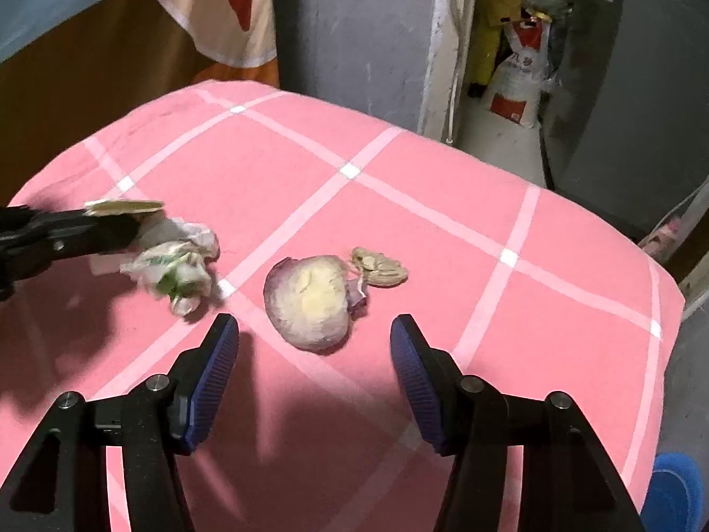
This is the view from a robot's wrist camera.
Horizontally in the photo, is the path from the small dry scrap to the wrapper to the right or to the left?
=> left
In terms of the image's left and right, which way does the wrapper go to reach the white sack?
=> right
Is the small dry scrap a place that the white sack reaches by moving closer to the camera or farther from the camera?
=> closer
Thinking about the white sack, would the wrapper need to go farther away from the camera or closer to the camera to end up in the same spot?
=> farther
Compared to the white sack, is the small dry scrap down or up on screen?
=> down
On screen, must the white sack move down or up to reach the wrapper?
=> down
